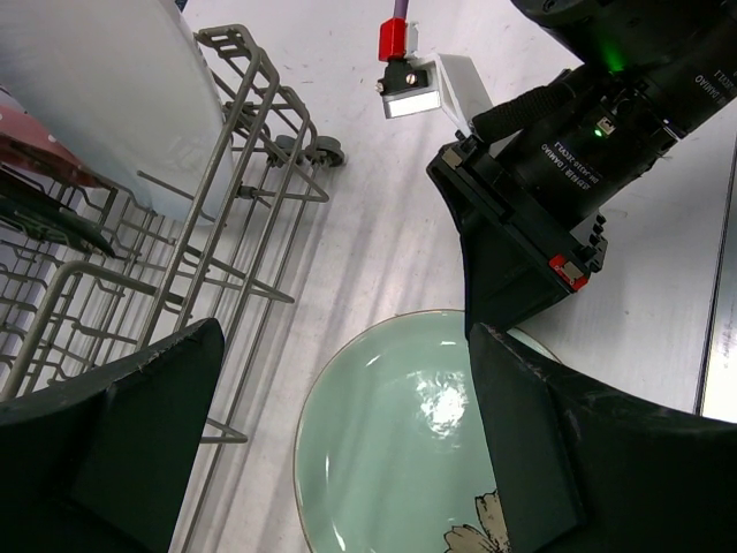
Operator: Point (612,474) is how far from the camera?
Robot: 0.064 meters.
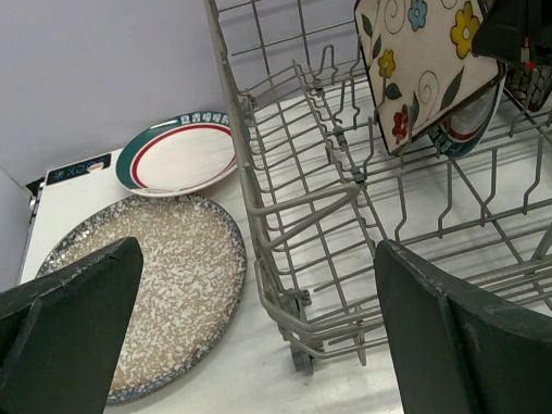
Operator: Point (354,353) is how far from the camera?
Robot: 0.411 meters.
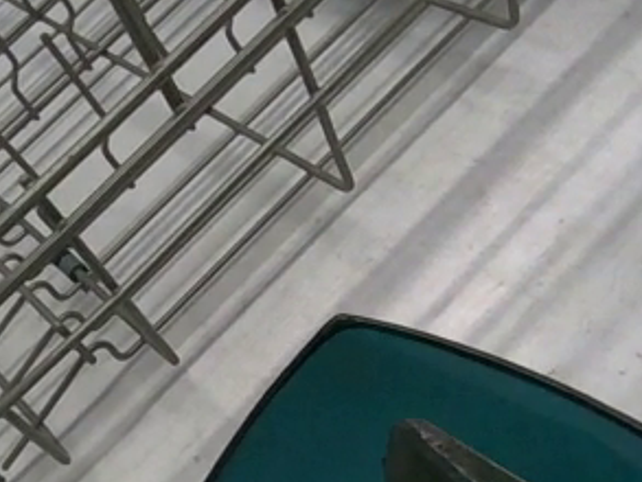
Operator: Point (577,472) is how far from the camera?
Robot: 0.273 meters.
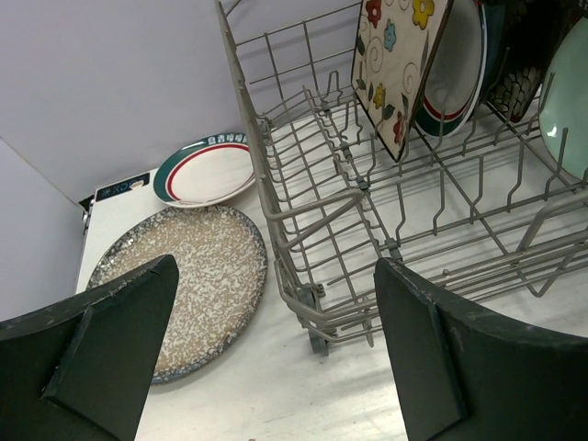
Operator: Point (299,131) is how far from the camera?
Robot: 0.636 meters.
